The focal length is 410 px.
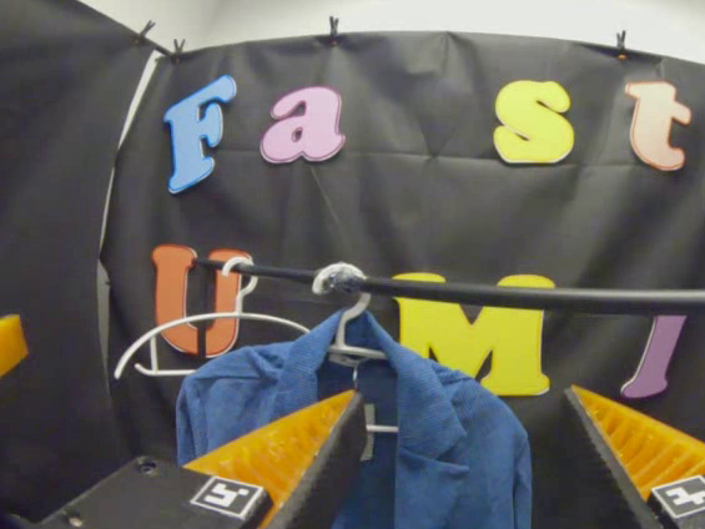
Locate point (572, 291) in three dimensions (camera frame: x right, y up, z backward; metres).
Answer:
(0.144, -0.023, -0.237)

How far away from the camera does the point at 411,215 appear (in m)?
0.842

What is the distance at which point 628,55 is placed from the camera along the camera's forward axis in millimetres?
784

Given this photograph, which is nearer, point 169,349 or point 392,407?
point 392,407

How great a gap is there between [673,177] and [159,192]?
1.338 meters

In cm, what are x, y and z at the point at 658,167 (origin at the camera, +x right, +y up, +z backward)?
(69.7, 25.4, -70.5)

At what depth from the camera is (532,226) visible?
78.1 centimetres

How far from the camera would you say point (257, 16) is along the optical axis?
1.607m

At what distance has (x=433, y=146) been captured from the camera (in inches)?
33.83

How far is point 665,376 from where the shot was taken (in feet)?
2.226

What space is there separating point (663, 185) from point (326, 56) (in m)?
0.946

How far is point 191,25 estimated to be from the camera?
5.491 ft

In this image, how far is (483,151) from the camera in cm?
82.9

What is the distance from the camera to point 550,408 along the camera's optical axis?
2.381 feet

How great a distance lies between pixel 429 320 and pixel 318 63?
0.797 metres

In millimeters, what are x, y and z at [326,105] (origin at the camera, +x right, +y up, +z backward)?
(-83, 436, -921)

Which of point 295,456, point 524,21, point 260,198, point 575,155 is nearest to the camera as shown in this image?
point 295,456

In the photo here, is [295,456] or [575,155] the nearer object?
[295,456]

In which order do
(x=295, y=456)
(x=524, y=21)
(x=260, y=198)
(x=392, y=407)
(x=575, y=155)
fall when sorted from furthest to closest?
(x=524, y=21) → (x=260, y=198) → (x=575, y=155) → (x=392, y=407) → (x=295, y=456)

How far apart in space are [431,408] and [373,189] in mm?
616

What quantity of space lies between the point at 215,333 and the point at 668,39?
6.151ft

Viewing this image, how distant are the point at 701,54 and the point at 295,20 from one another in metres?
1.761
